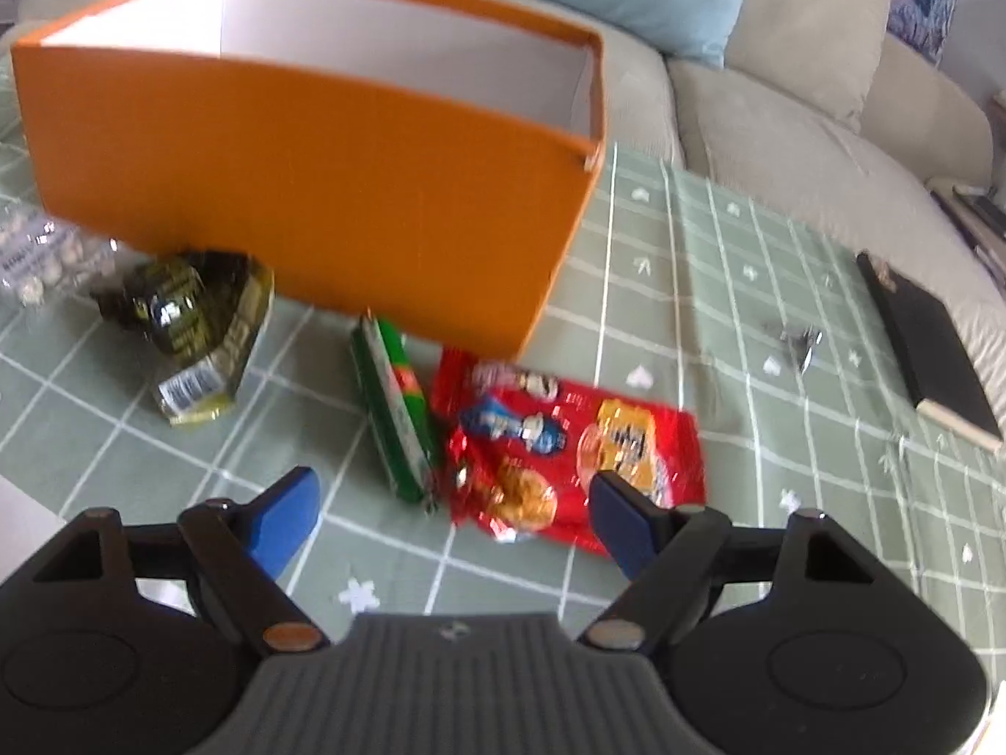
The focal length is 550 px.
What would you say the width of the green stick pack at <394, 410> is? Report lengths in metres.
0.023 metres
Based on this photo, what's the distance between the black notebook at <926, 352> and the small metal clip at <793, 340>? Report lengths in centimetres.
17.8 centimetres
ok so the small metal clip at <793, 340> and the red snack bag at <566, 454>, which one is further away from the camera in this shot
The small metal clip
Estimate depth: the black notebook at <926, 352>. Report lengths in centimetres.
34.4 centimetres
